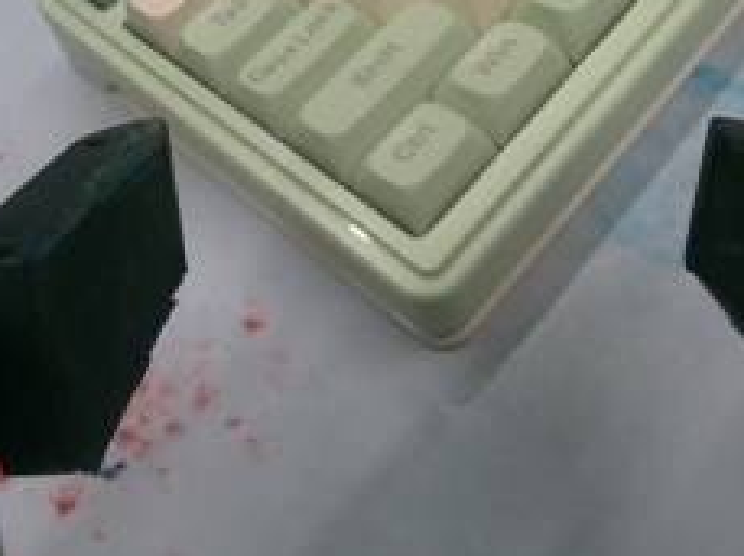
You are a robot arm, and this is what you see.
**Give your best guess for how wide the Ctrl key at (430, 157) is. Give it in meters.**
Roughly 0.022 meters

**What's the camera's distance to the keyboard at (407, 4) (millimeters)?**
Roughly 145 millimeters

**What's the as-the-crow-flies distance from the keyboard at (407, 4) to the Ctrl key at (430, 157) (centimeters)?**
Roughly 3.9 centimeters

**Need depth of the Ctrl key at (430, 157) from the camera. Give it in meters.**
Roughly 0.125 meters

